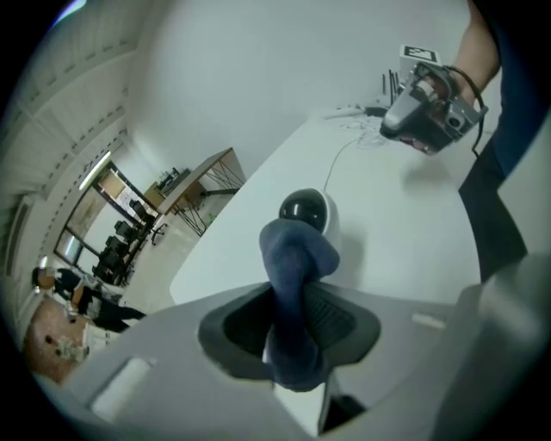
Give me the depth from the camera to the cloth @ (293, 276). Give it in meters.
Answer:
0.084
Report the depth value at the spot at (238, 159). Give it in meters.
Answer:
1.436
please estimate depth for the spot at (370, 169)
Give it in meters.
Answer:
0.253
